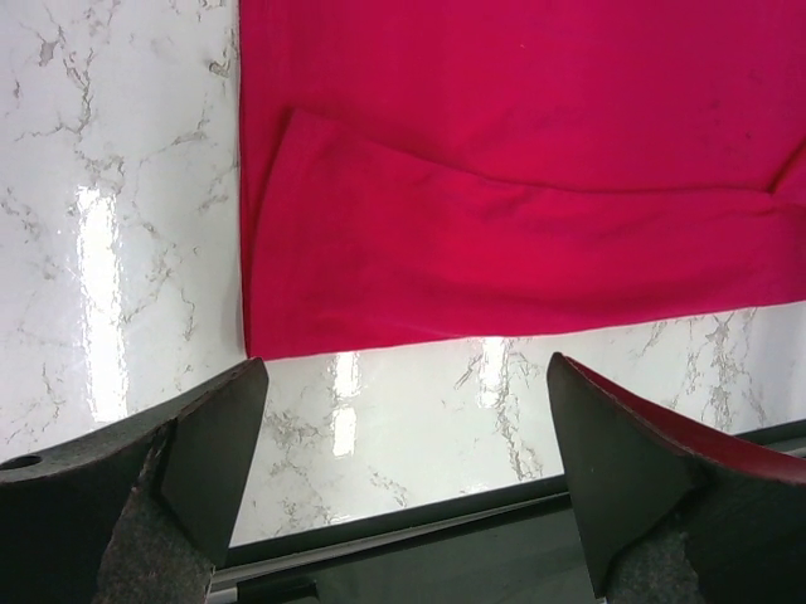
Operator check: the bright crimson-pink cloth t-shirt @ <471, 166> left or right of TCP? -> right
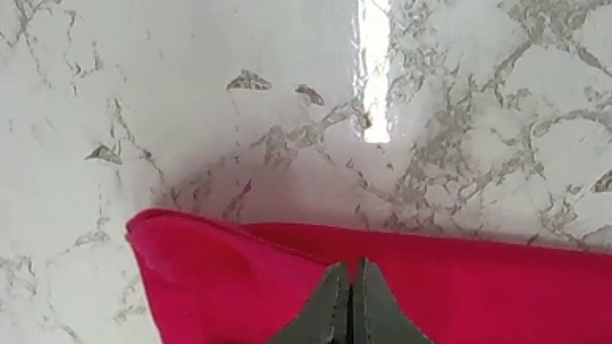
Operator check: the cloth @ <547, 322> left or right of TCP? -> right
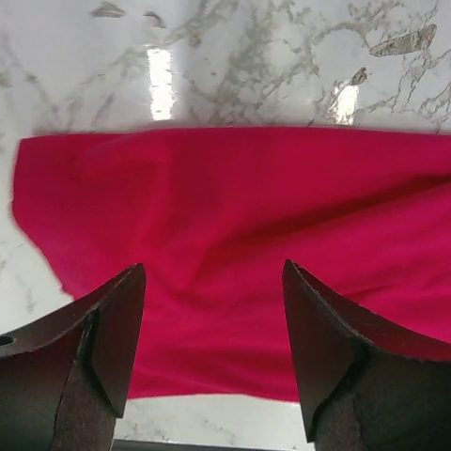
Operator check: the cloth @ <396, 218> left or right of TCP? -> right
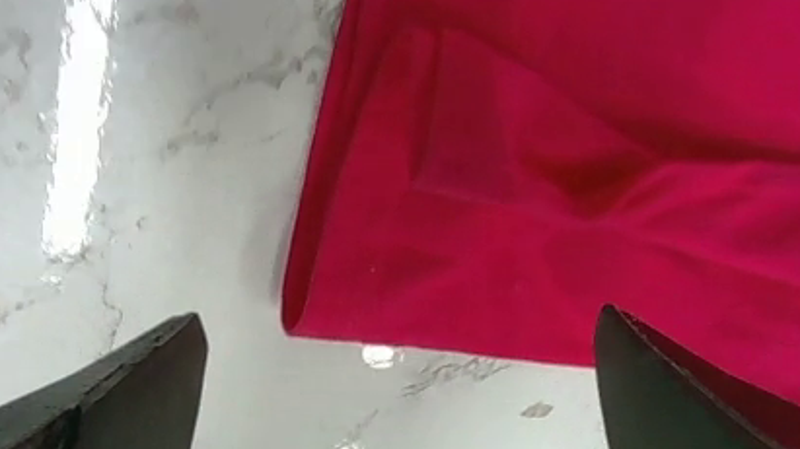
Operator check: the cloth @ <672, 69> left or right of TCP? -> right
